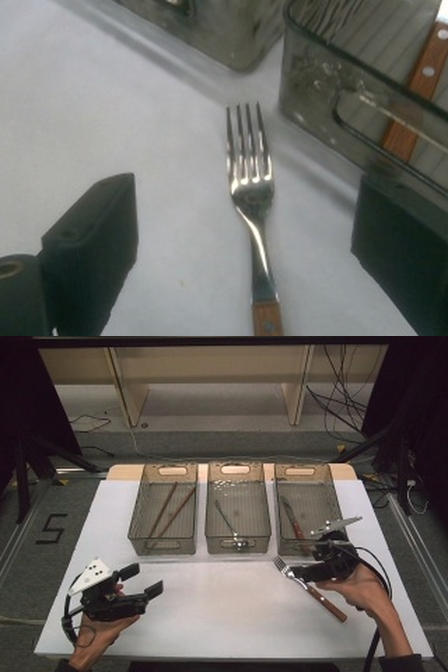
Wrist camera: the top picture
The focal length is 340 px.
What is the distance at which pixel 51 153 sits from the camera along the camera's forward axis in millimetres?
211

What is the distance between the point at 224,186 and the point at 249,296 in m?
0.060

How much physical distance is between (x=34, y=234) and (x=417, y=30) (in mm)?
261

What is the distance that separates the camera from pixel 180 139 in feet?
0.678

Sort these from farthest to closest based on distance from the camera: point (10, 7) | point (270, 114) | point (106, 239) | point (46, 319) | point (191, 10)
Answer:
point (10, 7) → point (270, 114) → point (191, 10) → point (106, 239) → point (46, 319)

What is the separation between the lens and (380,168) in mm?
175

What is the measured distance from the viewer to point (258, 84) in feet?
0.702

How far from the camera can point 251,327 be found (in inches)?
6.73

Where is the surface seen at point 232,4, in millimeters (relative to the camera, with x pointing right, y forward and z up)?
(4, 162, 77)

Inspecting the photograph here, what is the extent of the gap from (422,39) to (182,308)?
0.688ft

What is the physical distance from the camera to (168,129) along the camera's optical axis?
21.0 cm

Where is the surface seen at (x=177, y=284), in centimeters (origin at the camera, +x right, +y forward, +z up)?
(-2.5, 18.0, -6.2)

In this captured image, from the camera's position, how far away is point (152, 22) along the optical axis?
234mm

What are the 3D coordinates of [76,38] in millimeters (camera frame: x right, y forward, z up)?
(-104, 238, 91)

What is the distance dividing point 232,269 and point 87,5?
212 millimetres

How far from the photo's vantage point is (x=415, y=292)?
0.075m

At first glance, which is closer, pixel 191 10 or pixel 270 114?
pixel 191 10

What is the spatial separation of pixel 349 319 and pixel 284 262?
40 millimetres

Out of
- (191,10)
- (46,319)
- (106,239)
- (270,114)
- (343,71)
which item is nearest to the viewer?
(46,319)

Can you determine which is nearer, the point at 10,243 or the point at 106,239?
the point at 106,239

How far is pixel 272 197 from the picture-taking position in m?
0.188

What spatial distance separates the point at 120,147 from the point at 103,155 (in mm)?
12

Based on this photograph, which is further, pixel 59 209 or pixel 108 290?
pixel 59 209
